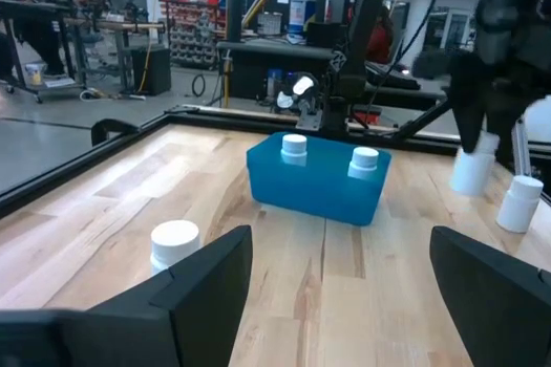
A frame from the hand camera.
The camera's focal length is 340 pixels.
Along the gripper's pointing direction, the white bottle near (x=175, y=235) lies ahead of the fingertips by 6.1 in.
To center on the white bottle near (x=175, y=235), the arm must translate left.
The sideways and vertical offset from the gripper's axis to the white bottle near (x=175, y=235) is 5.0 in left and 3.3 in down.
